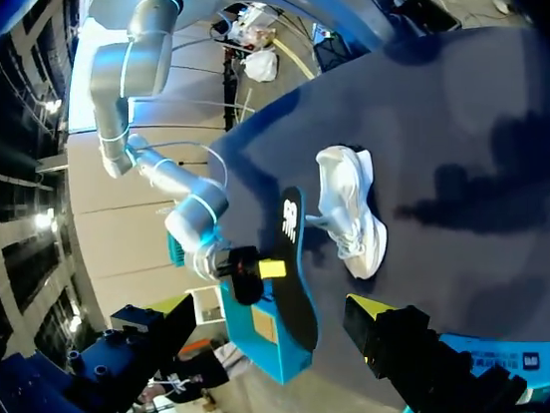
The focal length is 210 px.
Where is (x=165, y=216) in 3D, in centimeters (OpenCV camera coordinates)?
(-119.5, 10.3, 209.2)

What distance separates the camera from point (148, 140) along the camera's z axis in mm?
1791

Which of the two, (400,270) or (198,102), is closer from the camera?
(400,270)

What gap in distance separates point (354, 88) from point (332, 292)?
53.3 cm

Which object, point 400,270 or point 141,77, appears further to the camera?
point 400,270

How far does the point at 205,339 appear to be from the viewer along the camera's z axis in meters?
3.178

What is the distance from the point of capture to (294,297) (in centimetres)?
28.4

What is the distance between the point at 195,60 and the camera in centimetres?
199.4

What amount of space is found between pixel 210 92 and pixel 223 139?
5.654ft

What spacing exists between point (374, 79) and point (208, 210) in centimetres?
49.9

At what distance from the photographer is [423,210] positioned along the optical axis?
33.8cm

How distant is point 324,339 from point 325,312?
10.6cm

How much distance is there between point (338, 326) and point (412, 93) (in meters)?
0.619

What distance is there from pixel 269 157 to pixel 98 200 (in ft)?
6.448

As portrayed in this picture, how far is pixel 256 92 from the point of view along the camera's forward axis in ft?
6.484

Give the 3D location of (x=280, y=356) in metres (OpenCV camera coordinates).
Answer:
(0.019, 0.448, 0.516)

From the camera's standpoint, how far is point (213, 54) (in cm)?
213.0

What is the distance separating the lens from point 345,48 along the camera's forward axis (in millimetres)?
834

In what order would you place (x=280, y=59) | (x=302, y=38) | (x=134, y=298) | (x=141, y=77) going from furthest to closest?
(x=134, y=298)
(x=280, y=59)
(x=302, y=38)
(x=141, y=77)

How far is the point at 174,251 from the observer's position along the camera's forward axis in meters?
1.691

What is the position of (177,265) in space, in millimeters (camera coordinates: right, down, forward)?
(-876, 527, 1703)

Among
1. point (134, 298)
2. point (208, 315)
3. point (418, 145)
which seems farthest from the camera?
point (208, 315)

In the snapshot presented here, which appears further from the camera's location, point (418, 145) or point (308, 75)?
point (308, 75)
